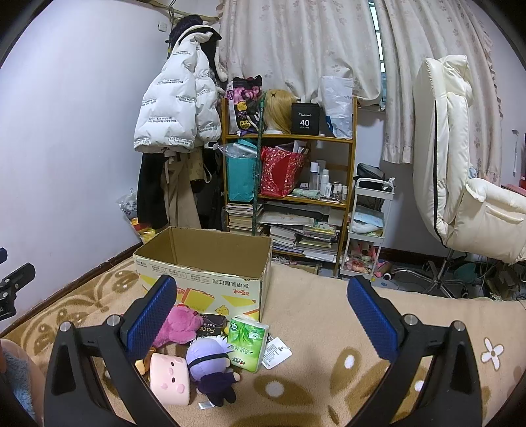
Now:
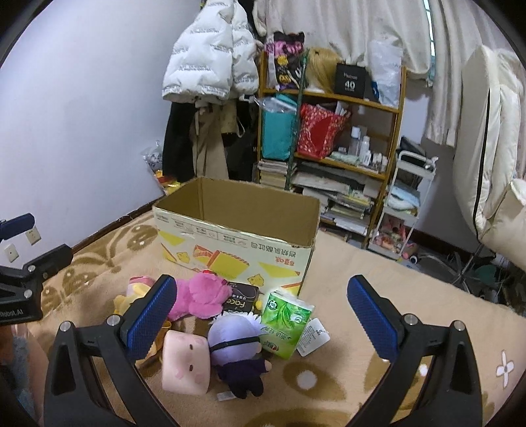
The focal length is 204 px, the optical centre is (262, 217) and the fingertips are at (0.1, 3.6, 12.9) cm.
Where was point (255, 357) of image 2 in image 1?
[226, 371]
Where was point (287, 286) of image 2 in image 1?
[248, 313]
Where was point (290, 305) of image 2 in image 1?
[247, 326]
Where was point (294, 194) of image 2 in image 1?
[250, 235]
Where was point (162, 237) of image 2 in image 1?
[143, 280]
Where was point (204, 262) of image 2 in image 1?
[179, 299]
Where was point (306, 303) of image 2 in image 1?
[261, 324]
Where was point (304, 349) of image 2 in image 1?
[269, 363]
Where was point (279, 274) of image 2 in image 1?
[239, 303]
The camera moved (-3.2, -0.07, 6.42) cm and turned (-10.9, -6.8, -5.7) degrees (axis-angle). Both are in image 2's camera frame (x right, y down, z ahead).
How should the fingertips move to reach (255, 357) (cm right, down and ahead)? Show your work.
In image 1: (226, 371)
Lens distortion: too large to triangulate
Depth ≈ 19.2 cm
Right of the camera ≈ -0.7 cm
Down from the camera ≈ 15.9 cm
From the fingertips = (right, down, depth) - fingertips = (-0.7, 15.9, 19.2) - (0.1, 3.6, 12.9) = (-0.8, 12.3, 6.3) cm
Between the fingers? no
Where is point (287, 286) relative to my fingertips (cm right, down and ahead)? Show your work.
In image 1: (248, 313)
Lens distortion: too large to triangulate
Depth ≈ 27.3 cm
Right of the camera ≈ 3.5 cm
Down from the camera ≈ 9.7 cm
From the fingertips = (right, down, depth) - fingertips = (3.5, 9.7, 27.3) - (0.1, 3.6, 12.9) = (3.4, 6.1, 14.4) cm
Between the fingers? no
